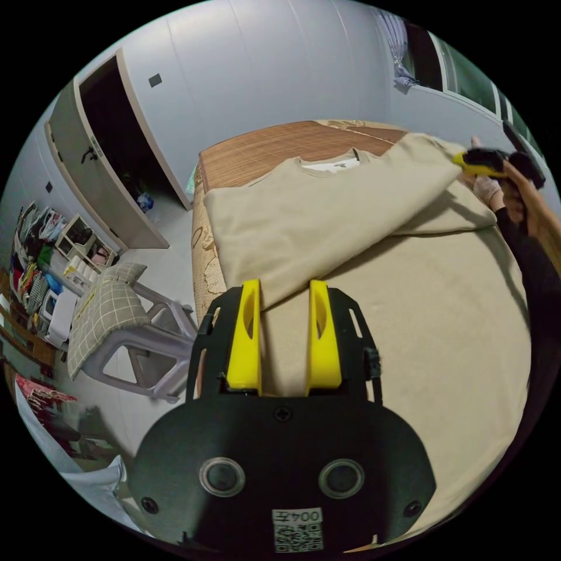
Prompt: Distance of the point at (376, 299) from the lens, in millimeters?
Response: 171 mm

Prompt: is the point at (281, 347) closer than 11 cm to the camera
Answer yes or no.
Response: no

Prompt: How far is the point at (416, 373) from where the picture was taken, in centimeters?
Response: 12.3 cm

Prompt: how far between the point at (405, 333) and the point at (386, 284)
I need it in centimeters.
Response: 6.2 cm

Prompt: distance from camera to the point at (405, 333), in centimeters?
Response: 14.7 cm

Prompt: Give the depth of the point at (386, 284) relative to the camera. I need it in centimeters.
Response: 17.8 cm

